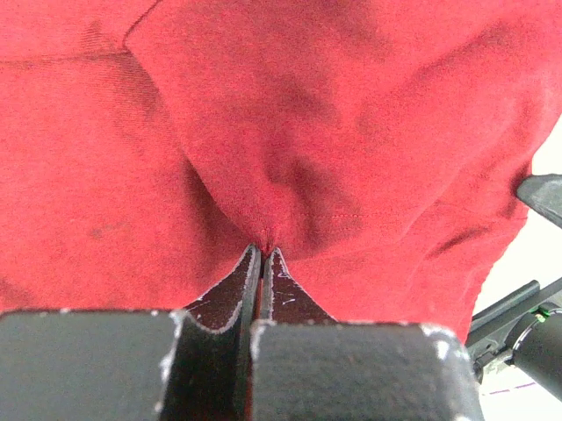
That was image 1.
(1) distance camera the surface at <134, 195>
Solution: 138 mm
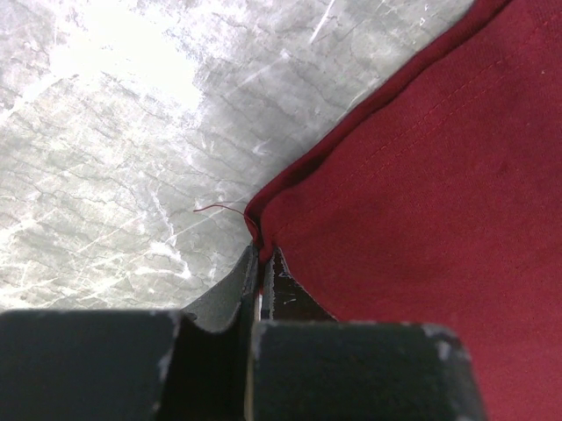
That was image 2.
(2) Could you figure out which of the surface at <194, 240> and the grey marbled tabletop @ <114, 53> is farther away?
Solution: the surface at <194, 240>
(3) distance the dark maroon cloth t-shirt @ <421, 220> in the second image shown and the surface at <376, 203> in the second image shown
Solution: 23 mm
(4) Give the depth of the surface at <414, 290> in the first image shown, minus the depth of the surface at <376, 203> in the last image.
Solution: 91 mm
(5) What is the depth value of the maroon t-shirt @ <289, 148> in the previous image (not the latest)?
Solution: 151 mm
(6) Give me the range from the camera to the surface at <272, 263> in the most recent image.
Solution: 119 mm
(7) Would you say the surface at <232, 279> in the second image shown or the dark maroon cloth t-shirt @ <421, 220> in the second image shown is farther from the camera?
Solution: the dark maroon cloth t-shirt @ <421, 220> in the second image shown
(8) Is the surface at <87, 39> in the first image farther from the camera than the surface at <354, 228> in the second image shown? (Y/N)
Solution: N
